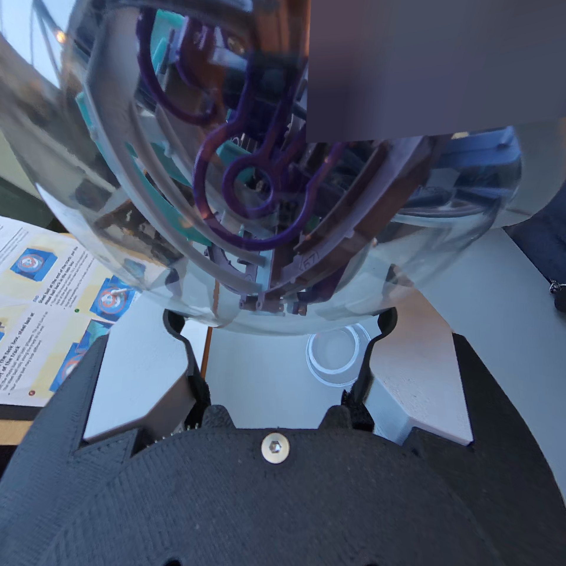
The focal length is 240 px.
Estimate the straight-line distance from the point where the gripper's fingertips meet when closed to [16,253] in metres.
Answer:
0.497

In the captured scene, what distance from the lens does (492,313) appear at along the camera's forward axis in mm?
303

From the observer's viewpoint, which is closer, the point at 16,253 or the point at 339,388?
the point at 339,388

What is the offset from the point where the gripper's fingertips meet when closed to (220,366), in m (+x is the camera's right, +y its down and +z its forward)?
(-0.133, 0.192, 0.353)

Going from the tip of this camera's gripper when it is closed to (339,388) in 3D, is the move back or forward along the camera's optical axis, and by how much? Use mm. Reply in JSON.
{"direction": "forward", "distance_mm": 204}

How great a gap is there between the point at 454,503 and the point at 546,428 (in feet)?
1.043

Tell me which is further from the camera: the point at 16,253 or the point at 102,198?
the point at 16,253

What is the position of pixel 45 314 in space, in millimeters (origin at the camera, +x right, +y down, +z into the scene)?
(-377, 49, 377)

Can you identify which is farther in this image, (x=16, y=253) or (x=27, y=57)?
(x=16, y=253)

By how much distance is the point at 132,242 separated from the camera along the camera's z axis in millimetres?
67

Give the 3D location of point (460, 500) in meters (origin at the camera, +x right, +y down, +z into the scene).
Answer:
(0.034, 0.041, 0.045)

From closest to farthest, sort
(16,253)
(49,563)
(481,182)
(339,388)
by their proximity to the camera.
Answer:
(49,563) < (481,182) < (339,388) < (16,253)

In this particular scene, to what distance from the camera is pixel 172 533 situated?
4.0 cm

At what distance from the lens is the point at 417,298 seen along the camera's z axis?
0.099 m

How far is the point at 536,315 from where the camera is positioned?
0.919 feet

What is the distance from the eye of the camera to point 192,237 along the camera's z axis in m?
0.064

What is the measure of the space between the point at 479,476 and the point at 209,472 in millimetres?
55

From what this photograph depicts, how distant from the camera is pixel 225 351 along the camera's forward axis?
1.706ft

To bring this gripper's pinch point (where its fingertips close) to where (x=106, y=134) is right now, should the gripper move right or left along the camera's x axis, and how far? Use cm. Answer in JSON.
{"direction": "left", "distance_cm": 3.8}

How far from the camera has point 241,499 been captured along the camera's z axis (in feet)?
0.142

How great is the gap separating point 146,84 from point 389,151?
5.1 centimetres

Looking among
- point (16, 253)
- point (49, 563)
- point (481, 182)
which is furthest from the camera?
point (16, 253)

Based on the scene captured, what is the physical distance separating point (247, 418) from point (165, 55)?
462 millimetres

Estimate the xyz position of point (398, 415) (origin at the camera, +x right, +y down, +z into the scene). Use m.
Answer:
(0.029, 0.034, 0.061)

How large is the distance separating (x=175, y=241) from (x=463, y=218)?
0.079m

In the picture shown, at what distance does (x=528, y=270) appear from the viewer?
0.306 meters

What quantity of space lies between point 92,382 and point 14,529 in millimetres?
30
